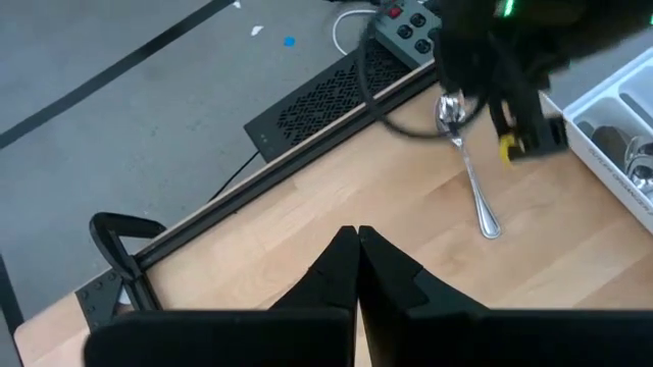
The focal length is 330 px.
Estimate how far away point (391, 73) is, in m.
0.730
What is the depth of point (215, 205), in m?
0.409
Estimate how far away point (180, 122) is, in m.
1.429
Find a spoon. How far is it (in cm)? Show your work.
Location: (450, 112)
Opposite edges: (444, 96), (487, 238)
Apparent size = √((487 − 444)² + (238 − 96)²) = 148 px
True size ≈ 18.2 cm
Distance from the camera = focal length × true size ÷ apparent size = 330 × 18.2 ÷ 148 = 40.6 cm
